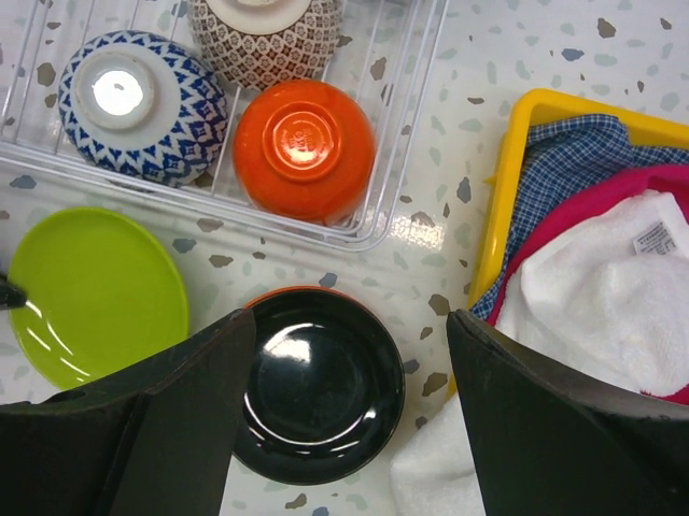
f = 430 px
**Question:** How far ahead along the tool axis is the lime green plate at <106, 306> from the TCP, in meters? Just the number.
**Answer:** 0.107

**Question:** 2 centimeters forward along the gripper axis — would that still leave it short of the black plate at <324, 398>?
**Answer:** Yes

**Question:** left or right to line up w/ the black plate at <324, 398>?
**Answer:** left

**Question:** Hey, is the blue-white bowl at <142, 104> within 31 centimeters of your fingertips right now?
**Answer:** Yes

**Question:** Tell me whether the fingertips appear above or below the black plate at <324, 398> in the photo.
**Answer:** Above

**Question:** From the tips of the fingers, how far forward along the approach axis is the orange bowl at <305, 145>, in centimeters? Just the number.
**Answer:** 14.9

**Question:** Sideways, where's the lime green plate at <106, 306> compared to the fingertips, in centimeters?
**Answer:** 19.6 left

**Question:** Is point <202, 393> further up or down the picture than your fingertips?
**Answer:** Down

